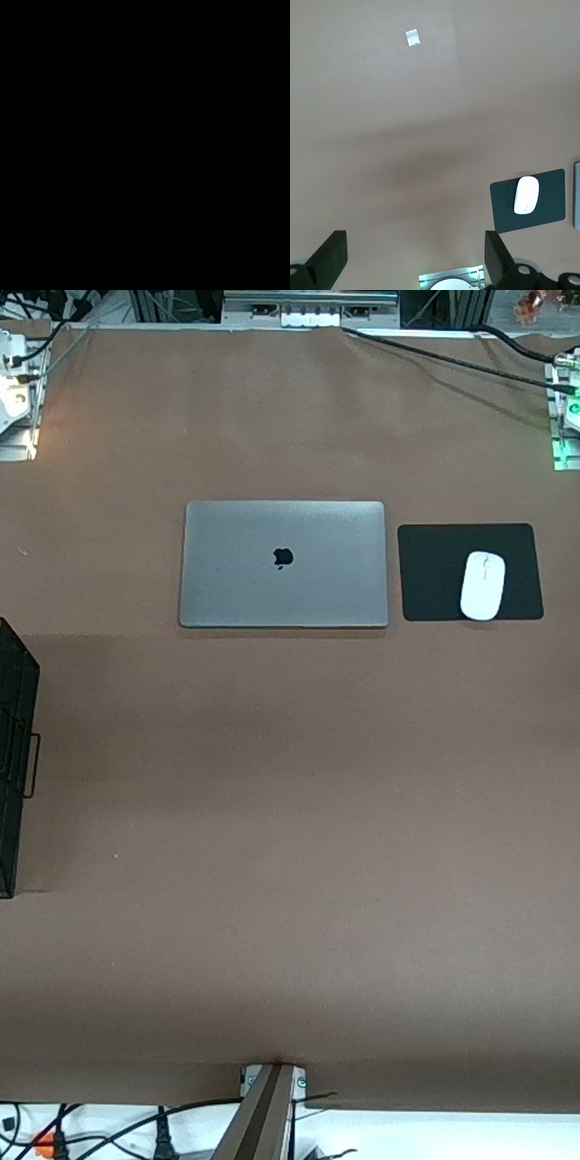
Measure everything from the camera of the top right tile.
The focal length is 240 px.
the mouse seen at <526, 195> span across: 6 centimetres.
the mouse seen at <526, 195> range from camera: 62 centimetres.
